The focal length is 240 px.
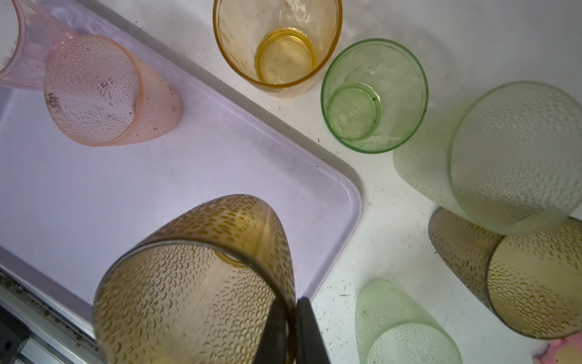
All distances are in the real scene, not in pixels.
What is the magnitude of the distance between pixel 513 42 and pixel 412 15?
9.9 centimetres

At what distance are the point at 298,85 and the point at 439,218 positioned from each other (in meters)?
0.179

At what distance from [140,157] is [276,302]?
9.24 inches

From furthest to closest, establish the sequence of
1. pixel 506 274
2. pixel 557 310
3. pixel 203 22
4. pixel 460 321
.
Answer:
pixel 460 321, pixel 203 22, pixel 506 274, pixel 557 310

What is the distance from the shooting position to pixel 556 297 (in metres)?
0.175

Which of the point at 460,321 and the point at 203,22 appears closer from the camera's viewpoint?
the point at 203,22

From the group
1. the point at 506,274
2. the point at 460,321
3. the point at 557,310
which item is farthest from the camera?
the point at 460,321

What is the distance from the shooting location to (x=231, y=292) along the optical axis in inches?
5.80

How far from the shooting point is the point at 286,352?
74mm

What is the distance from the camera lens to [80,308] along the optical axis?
0.272m

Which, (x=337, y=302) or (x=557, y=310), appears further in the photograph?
(x=337, y=302)

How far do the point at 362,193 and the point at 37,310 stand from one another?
15.79 inches

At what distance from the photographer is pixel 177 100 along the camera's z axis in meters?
0.231

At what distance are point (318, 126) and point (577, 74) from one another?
25.0cm

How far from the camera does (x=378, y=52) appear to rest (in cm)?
17.4

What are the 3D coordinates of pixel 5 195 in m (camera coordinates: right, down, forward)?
(-0.312, 0.013, 0.267)

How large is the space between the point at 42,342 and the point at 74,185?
184 mm

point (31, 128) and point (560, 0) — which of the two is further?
point (31, 128)

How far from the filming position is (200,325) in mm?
124

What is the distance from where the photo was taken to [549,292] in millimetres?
180

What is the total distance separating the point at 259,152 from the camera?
248 mm

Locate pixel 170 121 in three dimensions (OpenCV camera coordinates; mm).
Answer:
(-111, -53, 224)

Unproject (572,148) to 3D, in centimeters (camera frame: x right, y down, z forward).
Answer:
(16.0, -1.8, 13.6)
